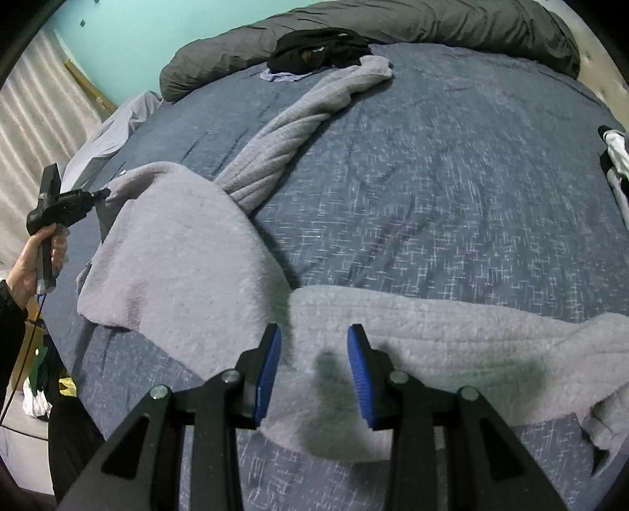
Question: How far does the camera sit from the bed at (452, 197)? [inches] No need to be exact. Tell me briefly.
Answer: I'd estimate 9 inches.

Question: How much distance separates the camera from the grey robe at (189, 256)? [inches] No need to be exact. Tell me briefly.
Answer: Its depth is about 9 inches.

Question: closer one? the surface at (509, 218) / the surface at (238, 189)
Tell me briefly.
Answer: The surface at (509, 218), I think.

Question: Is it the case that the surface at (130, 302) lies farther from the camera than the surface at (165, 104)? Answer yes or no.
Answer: no

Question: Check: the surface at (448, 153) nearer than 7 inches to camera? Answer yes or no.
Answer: no

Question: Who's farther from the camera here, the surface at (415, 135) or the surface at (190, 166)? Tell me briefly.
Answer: The surface at (190, 166), by depth.

